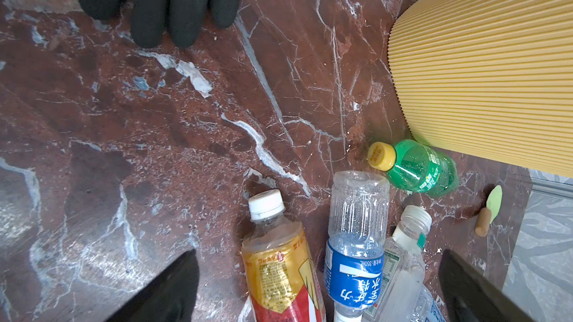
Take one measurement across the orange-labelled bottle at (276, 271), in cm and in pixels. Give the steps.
Physical size ≈ 5.7 cm
Edges: (246, 278), (313, 264)
Size in pixels = √((313 - 246)² + (278 - 264)²) = 68 px
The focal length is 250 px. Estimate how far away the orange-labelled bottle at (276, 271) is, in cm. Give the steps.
Depth = focal length × physical size / size in pixels = 250 × 5.7 / 68 = 21.0 cm
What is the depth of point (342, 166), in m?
0.305
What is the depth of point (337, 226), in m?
0.263
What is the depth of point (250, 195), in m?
0.238
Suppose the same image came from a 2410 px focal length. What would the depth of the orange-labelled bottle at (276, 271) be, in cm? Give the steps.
Depth = focal length × physical size / size in pixels = 2410 × 5.7 / 68 = 202.0 cm
